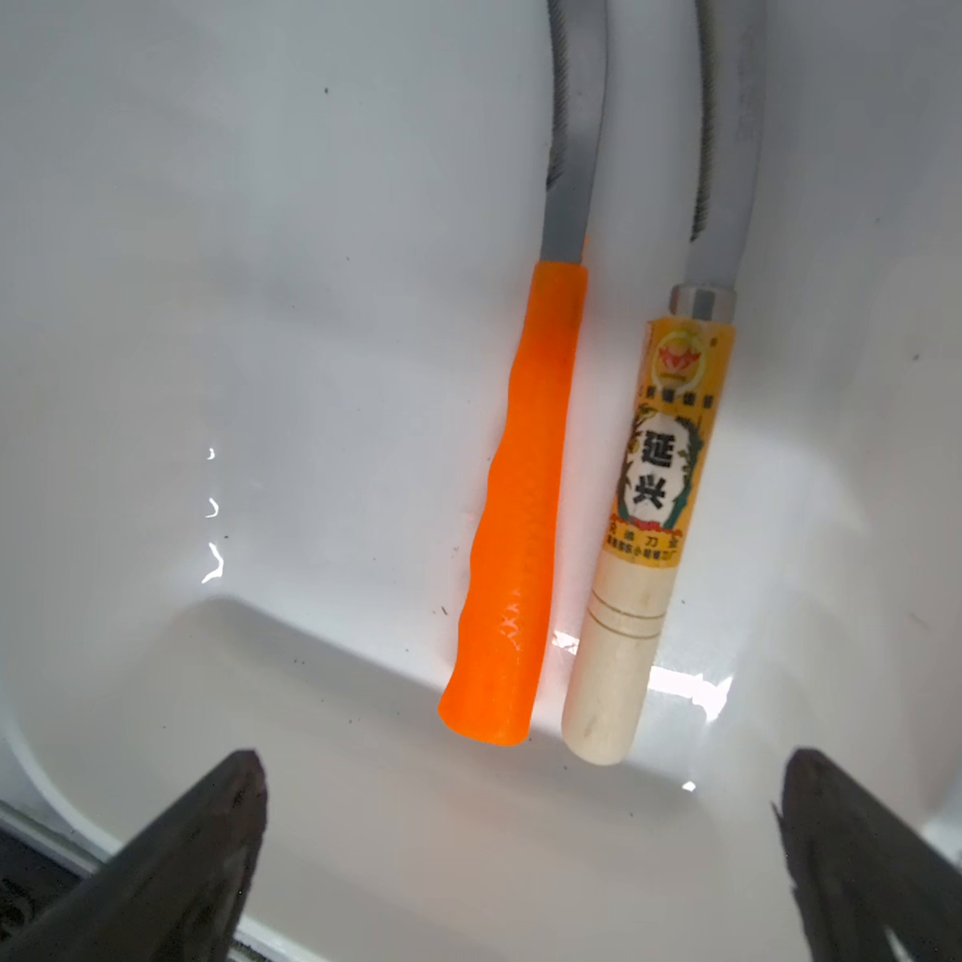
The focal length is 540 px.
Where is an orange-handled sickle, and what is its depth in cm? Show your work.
Pixel: (503, 623)
Edges: (479, 740), (576, 264)
Apparent size = sqrt((576 - 479)^2 + (740 - 264)^2) = 486 px
Actual size ≈ 14.4 cm
Depth = focal length * actual size / apparent size = 540 * 14.4 / 486 = 16.0 cm
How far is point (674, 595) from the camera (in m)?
0.173
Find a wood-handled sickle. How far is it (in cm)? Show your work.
Pixel: (690, 338)
Edges: (639, 374), (721, 390)
Apparent size = sqrt((721 - 639)^2 + (390 - 374)^2) = 84 px
Actual size ≈ 2.2 cm
Depth = focal length * actual size / apparent size = 540 * 2.2 / 84 = 14.1 cm
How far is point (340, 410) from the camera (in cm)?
18.6
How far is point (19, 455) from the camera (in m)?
0.132
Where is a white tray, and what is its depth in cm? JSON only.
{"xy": [246, 188], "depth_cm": 17.6}
